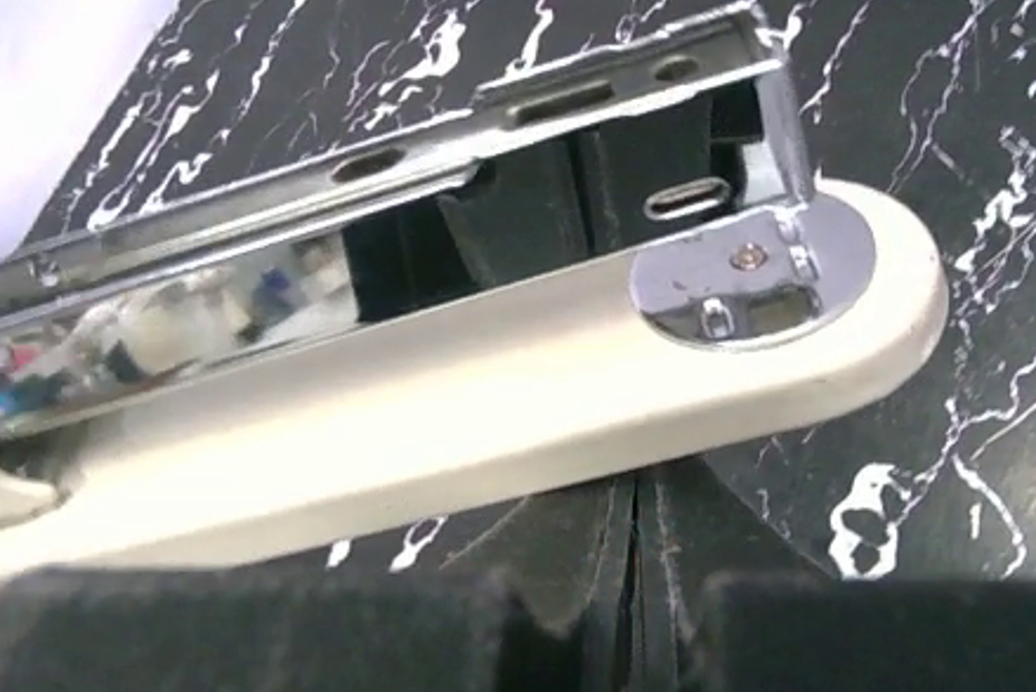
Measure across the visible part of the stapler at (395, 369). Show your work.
Actual span ~ 4.3 cm
Endpoints: (340, 151), (431, 513)
Span in the image = sqrt((431 - 340)**2 + (513 - 151)**2) = 373 px
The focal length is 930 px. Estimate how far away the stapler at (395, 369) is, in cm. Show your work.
Distance = focal length * actual span / span in the image = 930 * 4.3 / 373 = 10.7 cm
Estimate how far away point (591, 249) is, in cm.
10.4
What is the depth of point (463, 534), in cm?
37.4
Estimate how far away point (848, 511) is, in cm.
31.5
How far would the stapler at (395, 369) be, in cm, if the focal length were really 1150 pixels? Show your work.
Distance = focal length * actual span / span in the image = 1150 * 4.3 / 373 = 13.3 cm
